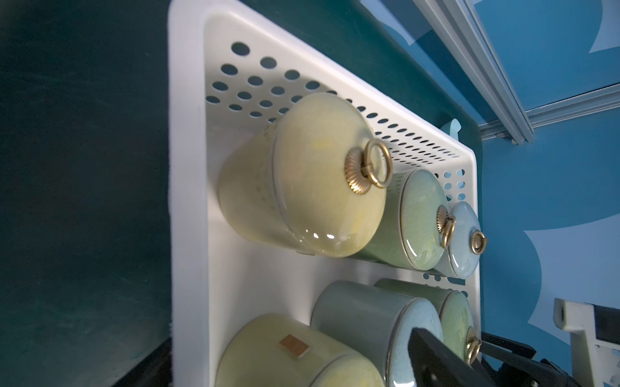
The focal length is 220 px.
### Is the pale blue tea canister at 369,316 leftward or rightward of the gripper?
right

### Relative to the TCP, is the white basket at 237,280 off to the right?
no

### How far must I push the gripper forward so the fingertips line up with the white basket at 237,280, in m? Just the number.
0.059

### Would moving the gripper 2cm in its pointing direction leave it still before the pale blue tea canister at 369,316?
yes

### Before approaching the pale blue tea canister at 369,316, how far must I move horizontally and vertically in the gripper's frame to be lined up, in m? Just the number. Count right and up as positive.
0.048, -0.054

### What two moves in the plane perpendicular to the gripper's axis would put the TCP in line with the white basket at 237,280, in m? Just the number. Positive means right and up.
-0.050, -0.028

